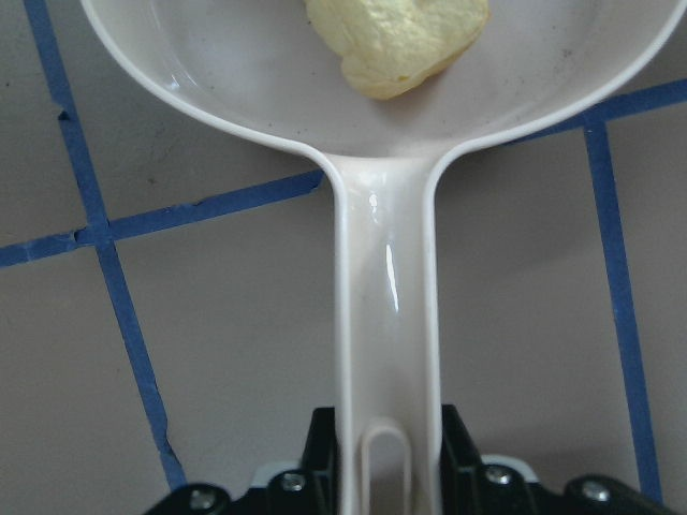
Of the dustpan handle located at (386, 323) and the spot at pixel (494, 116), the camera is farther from the spot at pixel (494, 116).
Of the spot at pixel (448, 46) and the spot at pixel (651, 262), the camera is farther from the spot at pixel (651, 262).
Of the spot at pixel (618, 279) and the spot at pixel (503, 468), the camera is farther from the spot at pixel (618, 279).
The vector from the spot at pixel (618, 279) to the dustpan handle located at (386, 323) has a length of 15.3 cm.
